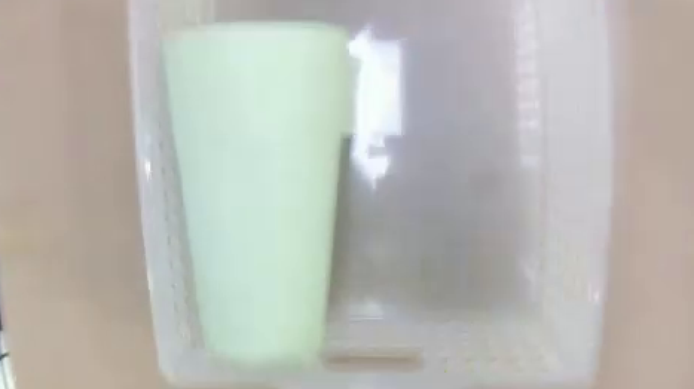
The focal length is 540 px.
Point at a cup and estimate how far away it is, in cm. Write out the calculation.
Position in the image: (260, 181)
Edges: (183, 202), (338, 187)
Apparent size = sqrt((338 - 183)^2 + (202 - 187)^2) = 156 px
Physical size ≈ 6.9 cm
Distance = focal length * physical size / apparent size = 540 * 6.9 / 156 = 23.9 cm
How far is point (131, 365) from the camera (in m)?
0.36
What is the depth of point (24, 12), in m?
0.34
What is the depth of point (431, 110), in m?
0.29
